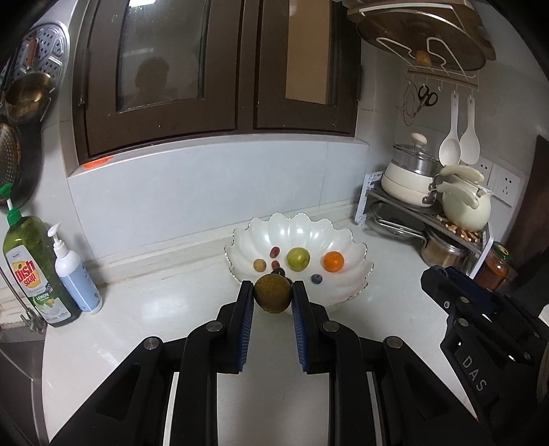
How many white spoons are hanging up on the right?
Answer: There are two white spoons hanging there.
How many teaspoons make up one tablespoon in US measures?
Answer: Three teaspoons
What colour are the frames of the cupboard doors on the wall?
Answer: Dark brown
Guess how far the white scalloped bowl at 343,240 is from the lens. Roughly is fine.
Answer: 46 centimetres
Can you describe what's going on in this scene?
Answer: A black gripper is reaching over a white kitchen counter, with a round brownish fruit between its jaws. Behind it is a scalloped bowl holding several small fruits. Bottles stand near a sink on the left, and pots sit on a rack on the right.
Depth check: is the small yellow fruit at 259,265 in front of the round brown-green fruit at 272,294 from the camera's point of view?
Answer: no
